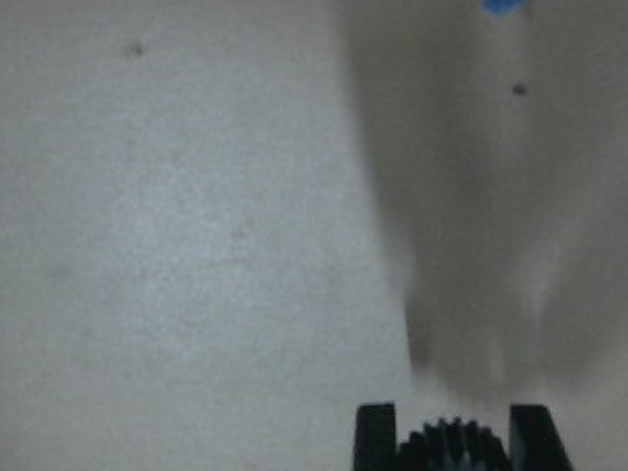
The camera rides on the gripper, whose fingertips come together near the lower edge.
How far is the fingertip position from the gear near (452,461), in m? 0.017
